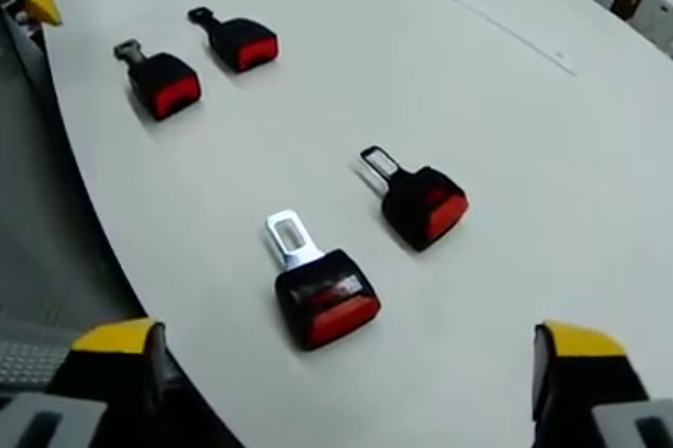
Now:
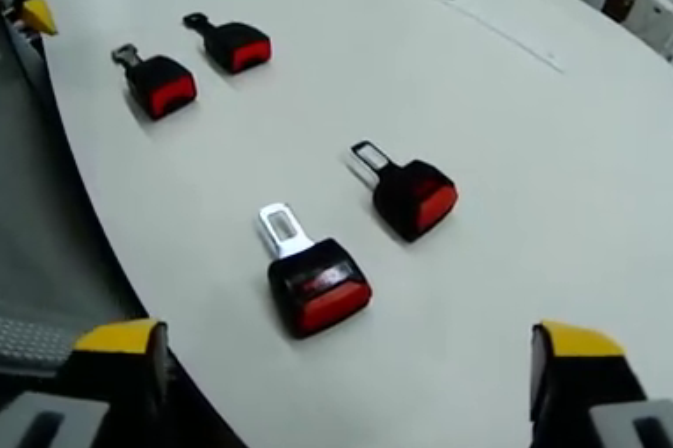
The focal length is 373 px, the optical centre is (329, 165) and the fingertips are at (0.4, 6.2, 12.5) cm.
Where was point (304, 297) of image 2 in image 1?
[313, 311]
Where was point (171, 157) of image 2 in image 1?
[175, 159]
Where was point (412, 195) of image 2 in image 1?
[422, 204]
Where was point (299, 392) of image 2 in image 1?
[305, 403]
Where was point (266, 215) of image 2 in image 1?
[273, 223]
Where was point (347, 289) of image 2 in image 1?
[355, 302]
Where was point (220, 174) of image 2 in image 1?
[226, 178]
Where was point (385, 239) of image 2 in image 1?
[394, 248]
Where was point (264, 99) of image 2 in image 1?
[270, 98]
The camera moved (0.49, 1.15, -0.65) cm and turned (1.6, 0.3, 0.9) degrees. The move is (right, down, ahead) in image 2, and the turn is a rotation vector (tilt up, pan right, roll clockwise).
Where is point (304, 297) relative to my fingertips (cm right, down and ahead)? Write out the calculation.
Same point in image 1: (313, 311)
Lens distortion: too large to triangulate
Depth by eye ≈ 19.6 cm
Right of the camera ≈ -1.4 cm
Down from the camera ≈ 7.3 cm
From the fingertips = (right, down, depth) - fingertips = (-1.4, 7.3, 19.6) - (0.4, 6.2, 12.5) = (-1.8, 1.1, 7.1) cm
Between the fingers? no
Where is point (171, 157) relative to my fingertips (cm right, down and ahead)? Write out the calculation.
Same point in image 1: (175, 159)
Lens distortion: small
Without the rotation = (175, 159) rotated by (-1.6, -0.3, -0.9) degrees = (173, 172)
Shift in y = 172 - 157 = 15 px
Pixels from centre = 172 - 165 = 7 px
Depth = (focal length × move down - pixels from centre × move ahead) / shift = (373 × 1.15 - 7 × (-0.65)) / 15 = (428.95 - (-4.55)) / 15 = 433.5 / 15 = 28.9 cm
Right of the camera ≈ -13.1 cm
Down from the camera ≈ -0.6 cm
From the fingertips = (right, down, depth) - fingertips = (-13.1, -0.6, 28.9) - (0.4, 6.2, 12.5) = (-13.5, -6.8, 16.4) cm
Between the fingers? no
